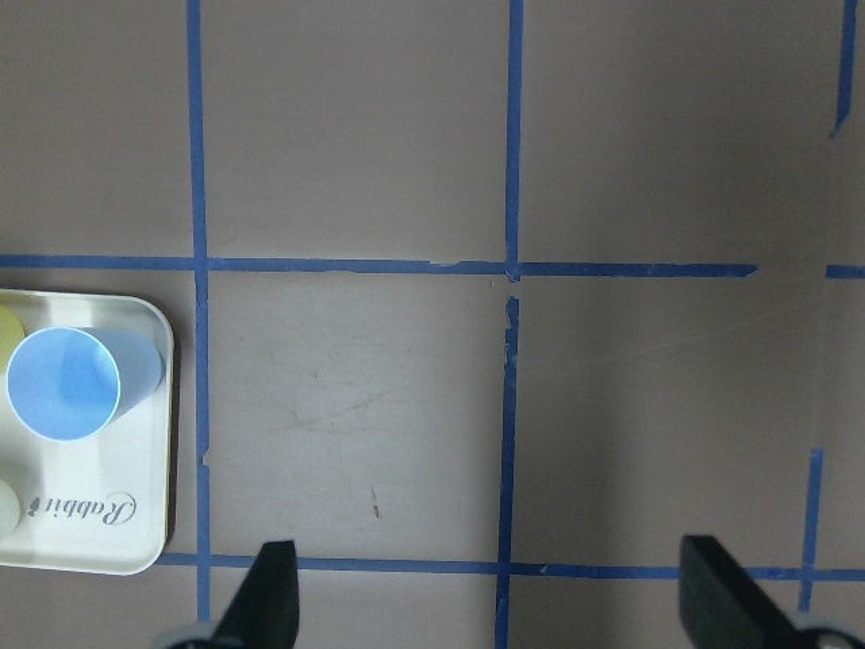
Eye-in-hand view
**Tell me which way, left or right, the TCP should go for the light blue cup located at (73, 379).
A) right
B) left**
B

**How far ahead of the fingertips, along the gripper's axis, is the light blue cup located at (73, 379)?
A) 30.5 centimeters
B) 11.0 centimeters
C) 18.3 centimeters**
A

